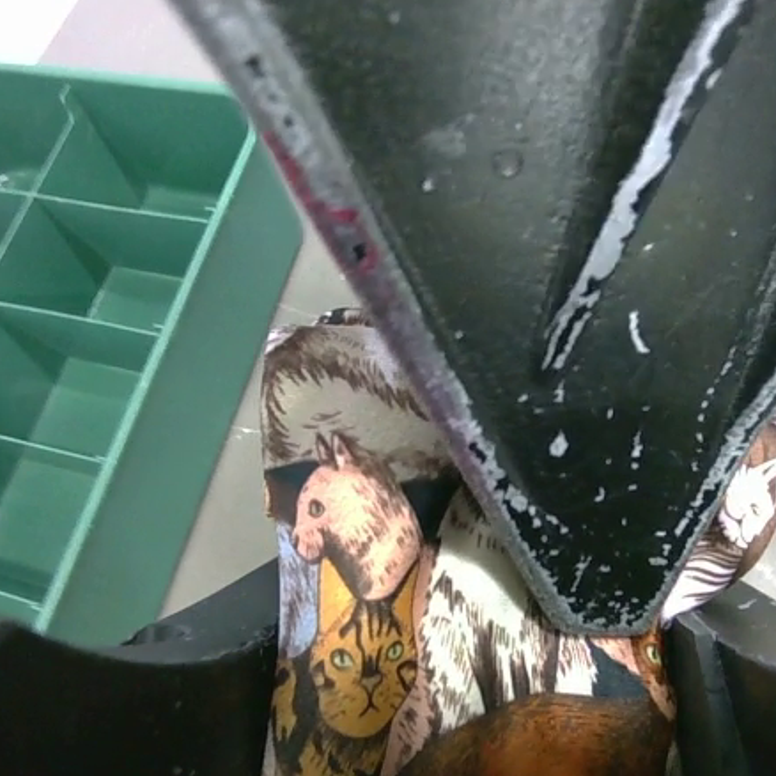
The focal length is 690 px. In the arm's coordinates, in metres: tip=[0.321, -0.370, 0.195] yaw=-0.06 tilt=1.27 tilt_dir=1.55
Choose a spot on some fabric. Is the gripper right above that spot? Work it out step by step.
Fabric: pixel (415, 599)
Where the gripper would land: (493, 504)
Error right in the picture ≈ -0.001 m
Error up in the picture ≈ -0.027 m
Picture right, in the arm's axes = (cos(yaw), sin(yaw)) = (cos(-0.06), sin(-0.06)) = (0.998, -0.060)
Picture up, in the arm's axes = (-sin(yaw), cos(yaw)) = (0.060, 0.998)
Move = error right * picture right + error up * picture up = -0.001 * (0.998, -0.060) + (-0.027) * (0.060, 0.998) = (-0.003, -0.027) m
New position = tip + move = (0.321, -0.370) + (-0.003, -0.027) = (0.318, -0.397) m
Length of the move = sqrt((-0.003)^2 + (-0.027)^2) = 0.027 m
Lined up (within 0.02 m)? 0.027 >= 0.02, so no
